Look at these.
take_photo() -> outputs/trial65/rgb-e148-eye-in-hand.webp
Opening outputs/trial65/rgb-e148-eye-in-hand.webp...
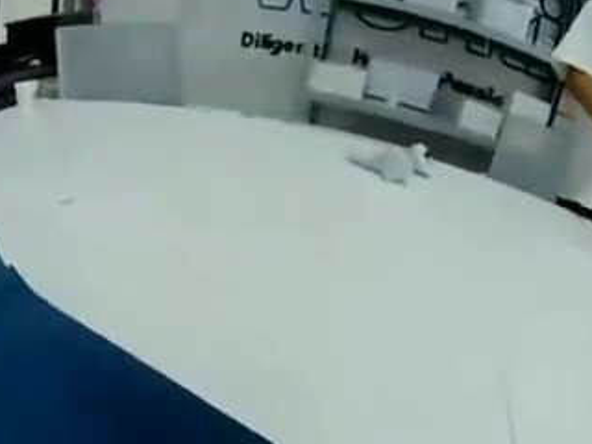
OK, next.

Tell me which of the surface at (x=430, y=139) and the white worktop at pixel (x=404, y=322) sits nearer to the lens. white worktop at pixel (x=404, y=322)
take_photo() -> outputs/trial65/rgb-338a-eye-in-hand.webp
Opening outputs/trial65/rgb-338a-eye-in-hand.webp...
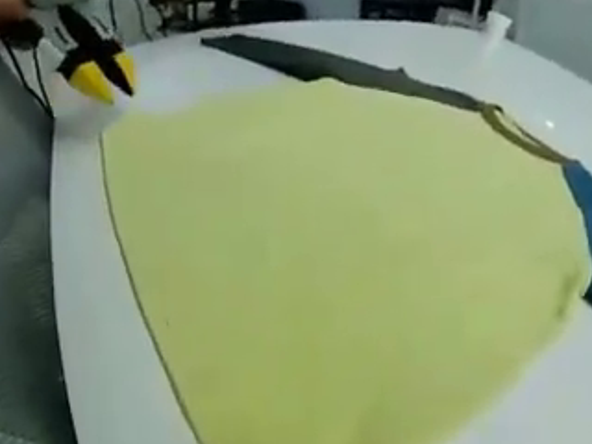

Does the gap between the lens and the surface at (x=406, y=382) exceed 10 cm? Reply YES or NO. YES.
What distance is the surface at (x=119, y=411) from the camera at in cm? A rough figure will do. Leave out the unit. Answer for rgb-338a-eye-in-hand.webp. 14
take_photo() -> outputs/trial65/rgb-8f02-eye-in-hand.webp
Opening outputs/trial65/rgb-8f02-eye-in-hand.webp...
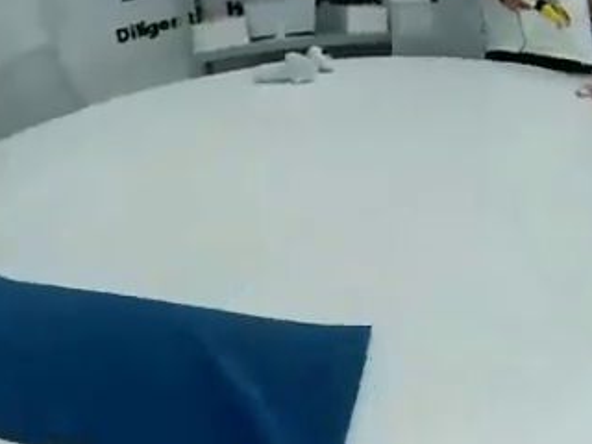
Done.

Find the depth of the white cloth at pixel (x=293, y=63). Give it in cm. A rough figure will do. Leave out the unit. 70
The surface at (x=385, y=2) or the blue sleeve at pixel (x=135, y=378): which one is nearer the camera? blue sleeve at pixel (x=135, y=378)
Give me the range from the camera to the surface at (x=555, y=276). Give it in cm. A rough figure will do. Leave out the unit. 21
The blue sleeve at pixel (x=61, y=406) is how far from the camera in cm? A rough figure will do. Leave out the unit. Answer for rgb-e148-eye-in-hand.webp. 19
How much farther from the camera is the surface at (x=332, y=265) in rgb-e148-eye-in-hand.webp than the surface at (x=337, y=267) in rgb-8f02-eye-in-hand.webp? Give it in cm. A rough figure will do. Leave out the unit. 15
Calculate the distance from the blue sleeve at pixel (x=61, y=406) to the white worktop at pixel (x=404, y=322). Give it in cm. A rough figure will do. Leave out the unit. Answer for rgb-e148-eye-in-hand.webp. 28
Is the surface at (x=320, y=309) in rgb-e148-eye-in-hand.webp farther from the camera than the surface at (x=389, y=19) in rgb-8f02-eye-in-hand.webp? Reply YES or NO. NO.
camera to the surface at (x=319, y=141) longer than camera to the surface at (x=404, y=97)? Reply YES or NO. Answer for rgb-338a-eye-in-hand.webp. NO.
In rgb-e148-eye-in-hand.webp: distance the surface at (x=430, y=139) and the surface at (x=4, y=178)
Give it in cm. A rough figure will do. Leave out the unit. 222
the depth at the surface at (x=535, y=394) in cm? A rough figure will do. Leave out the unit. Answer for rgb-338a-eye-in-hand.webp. 16
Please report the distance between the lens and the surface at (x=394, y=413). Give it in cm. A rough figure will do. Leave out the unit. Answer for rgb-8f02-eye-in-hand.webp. 15
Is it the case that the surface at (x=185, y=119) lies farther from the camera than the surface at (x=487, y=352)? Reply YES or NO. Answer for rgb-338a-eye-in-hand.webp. YES.
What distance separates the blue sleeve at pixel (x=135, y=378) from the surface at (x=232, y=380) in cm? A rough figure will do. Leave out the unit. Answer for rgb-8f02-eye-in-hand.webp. 5
